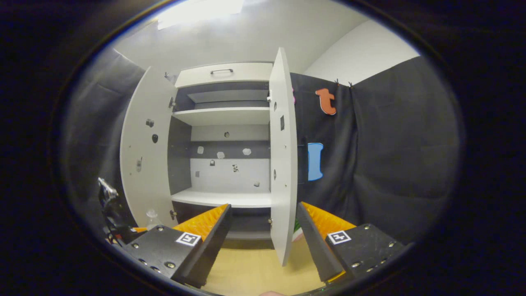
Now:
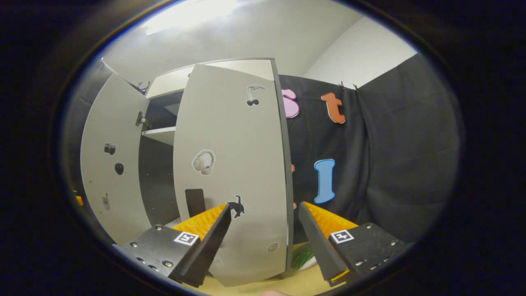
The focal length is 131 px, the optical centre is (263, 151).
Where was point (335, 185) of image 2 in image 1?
[322, 167]
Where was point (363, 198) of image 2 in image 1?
[349, 182]
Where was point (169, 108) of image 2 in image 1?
[190, 96]
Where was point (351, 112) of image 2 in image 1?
[343, 105]
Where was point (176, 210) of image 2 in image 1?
[189, 181]
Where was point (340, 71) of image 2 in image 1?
[337, 70]
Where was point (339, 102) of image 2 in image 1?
[332, 97]
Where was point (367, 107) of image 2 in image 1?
[358, 102]
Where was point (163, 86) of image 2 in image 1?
[189, 79]
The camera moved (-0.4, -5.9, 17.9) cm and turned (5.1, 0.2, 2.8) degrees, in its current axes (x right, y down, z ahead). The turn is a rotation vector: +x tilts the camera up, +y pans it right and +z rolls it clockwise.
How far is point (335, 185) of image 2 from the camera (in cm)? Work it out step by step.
Match in image 1: (322, 167)
Lens distortion: too large to triangulate
Depth ≈ 74.5 cm
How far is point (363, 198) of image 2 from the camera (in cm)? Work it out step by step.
Match in image 1: (349, 182)
Lens distortion: too large to triangulate
Depth ≈ 75.9 cm
